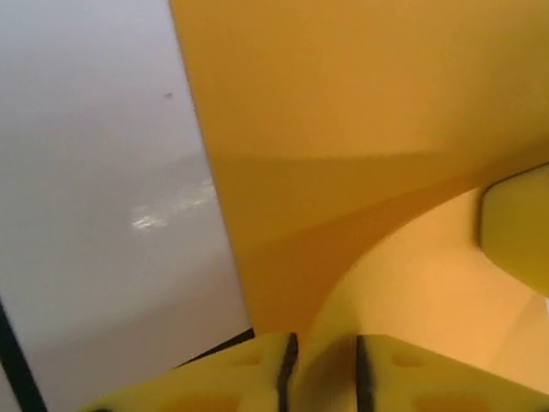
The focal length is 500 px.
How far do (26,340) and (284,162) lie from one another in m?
0.063

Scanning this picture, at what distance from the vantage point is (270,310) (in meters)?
0.118

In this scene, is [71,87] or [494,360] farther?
[494,360]

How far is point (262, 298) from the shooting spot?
118 mm

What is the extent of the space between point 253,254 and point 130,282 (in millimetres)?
27

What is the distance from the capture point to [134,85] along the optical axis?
0.353 feet

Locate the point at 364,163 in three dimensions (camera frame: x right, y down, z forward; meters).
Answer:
(0.023, -0.011, 0.127)

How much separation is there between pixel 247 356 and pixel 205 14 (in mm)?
74

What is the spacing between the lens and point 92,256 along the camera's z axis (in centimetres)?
10.5

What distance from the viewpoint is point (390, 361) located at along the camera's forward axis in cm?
7.8

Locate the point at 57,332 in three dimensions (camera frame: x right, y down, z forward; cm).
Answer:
(-4.2, 2.4, 10.3)

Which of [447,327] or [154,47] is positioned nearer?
[154,47]

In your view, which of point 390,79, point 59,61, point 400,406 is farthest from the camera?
point 390,79

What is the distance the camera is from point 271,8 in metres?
0.116

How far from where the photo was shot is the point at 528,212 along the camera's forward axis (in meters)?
0.106

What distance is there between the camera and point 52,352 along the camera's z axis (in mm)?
103

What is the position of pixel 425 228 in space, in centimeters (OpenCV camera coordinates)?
(4.1, 0.6, 13.3)

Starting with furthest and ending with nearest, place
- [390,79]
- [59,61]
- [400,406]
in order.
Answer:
[390,79], [59,61], [400,406]

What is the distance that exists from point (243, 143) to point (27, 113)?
0.043 meters

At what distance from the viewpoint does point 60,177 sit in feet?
0.337

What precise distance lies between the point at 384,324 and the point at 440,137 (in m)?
0.053
